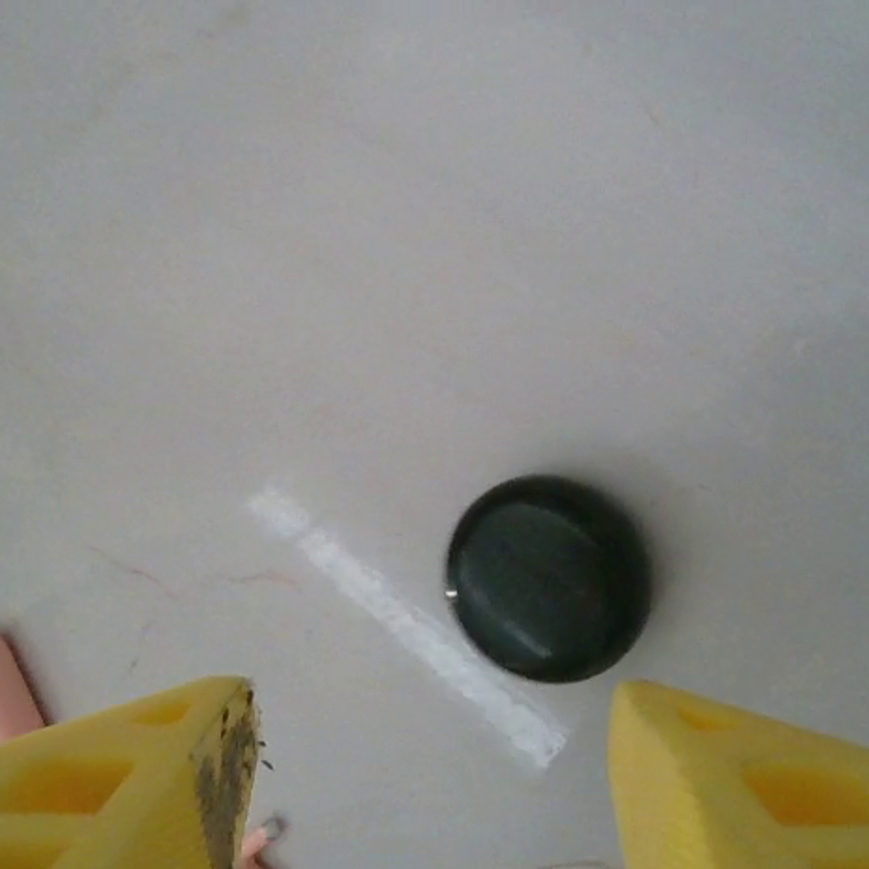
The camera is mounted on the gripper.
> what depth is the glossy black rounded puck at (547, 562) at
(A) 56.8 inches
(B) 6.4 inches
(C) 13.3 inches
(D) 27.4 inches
(B) 6.4 inches
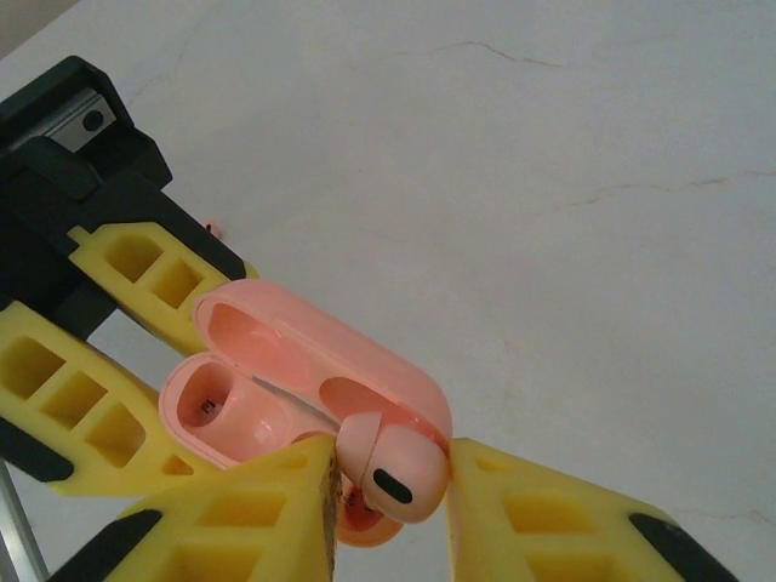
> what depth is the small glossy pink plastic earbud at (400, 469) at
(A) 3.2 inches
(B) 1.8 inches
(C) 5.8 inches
(A) 3.2 inches
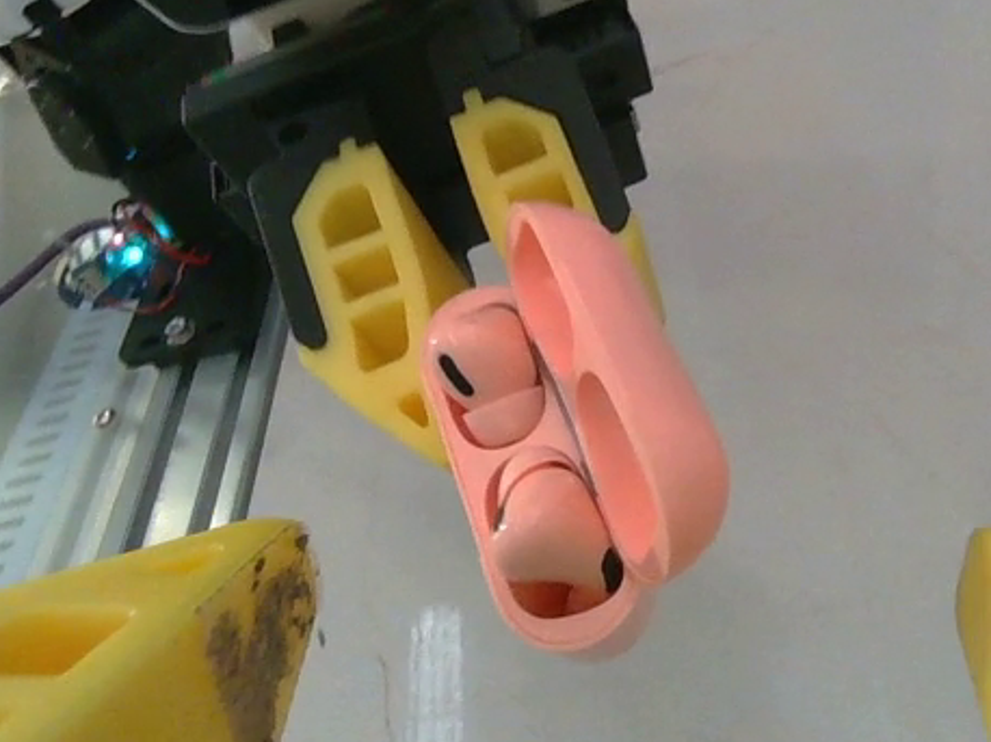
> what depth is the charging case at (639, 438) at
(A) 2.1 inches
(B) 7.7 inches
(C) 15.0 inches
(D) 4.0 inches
(D) 4.0 inches
